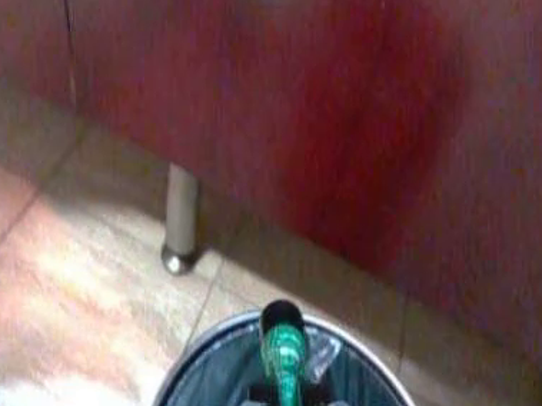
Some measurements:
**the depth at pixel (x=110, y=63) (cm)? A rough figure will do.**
roughly 53 centimetres

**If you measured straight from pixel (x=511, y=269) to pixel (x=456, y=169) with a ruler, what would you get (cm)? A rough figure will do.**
roughly 11 centimetres

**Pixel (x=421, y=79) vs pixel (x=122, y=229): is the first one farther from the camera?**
no

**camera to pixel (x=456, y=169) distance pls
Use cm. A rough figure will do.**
roughly 45 centimetres

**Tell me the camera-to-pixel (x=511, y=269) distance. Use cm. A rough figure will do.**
roughly 49 centimetres

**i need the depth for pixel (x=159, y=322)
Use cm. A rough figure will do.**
roughly 74 centimetres

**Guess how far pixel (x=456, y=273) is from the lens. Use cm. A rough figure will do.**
roughly 51 centimetres

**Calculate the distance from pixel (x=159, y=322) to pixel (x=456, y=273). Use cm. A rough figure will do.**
roughly 46 centimetres

